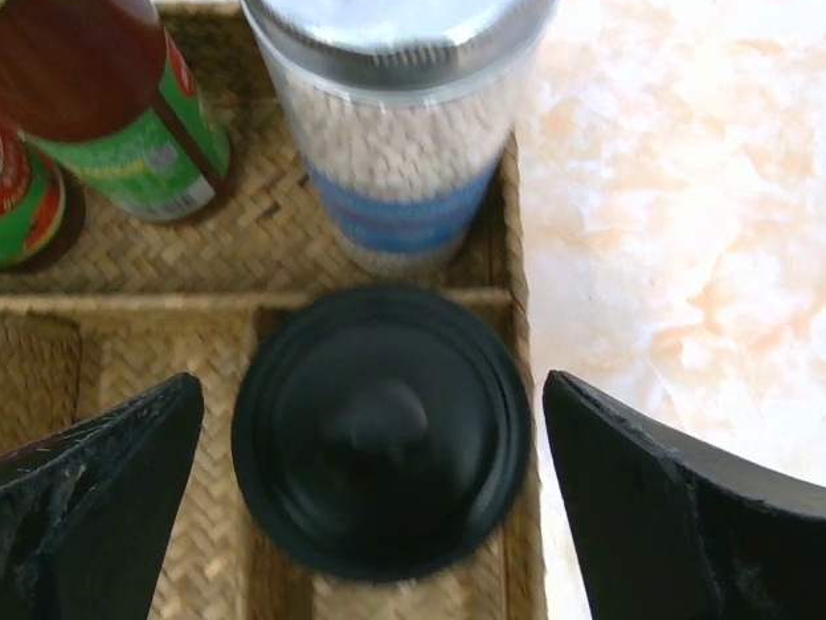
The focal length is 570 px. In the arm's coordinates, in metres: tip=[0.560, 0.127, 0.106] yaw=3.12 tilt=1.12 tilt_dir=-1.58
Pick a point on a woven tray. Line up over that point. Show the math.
Woven tray: at (261, 268)
Spot straight below the gripper: (373, 384)
Error right in the picture ≈ -0.050 m
Error up in the picture ≈ 0.056 m
Picture right, in the arm's axes = (cos(yaw), sin(yaw)) = (cos(3.12), sin(3.12)) = (-1.000, 0.022)
Picture up, in the arm's axes = (-sin(yaw), cos(yaw)) = (-0.022, -1.000)
Move = error right × picture right + error up × picture up = -0.050 × (-1.000, 0.022) + 0.056 × (-0.022, -1.000) = (0.049, -0.057) m
Goal = tip + move = (0.560, 0.127) + (0.049, -0.057) = (0.609, 0.070) m
Length of the move = √(0.049² + (-0.057)²) = 0.075 m
Lined up already (within 0.02 m)? 0.075 ≥ 0.02, so no
